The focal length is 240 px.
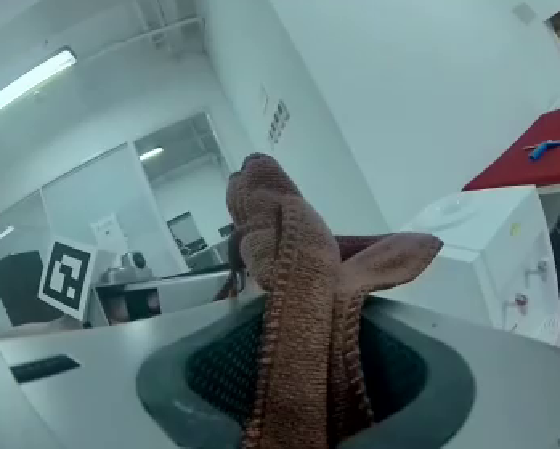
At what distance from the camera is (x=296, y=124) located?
1072 mm

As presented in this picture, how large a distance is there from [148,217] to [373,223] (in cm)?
240.7

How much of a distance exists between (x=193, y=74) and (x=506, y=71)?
305.7 centimetres

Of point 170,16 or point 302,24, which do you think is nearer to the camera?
point 302,24

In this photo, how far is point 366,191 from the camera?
2.613ft

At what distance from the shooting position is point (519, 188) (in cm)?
39.8

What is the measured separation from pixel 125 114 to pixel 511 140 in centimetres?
345.6

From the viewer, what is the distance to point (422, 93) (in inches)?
31.47

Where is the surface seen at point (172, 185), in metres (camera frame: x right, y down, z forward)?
(-2.521, -0.850, 5.451)

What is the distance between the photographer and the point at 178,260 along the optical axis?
2569mm

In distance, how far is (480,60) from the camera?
87.3 cm

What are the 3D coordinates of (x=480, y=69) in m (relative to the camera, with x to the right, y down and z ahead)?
(1.081, -0.797, 0.871)

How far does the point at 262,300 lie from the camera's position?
0.091m

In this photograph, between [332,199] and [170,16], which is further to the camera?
[170,16]

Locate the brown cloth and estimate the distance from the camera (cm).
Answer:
(291, 276), 8.6 cm

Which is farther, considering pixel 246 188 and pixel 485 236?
pixel 485 236

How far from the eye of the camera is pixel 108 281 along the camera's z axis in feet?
0.640

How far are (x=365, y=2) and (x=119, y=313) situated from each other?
1293 millimetres
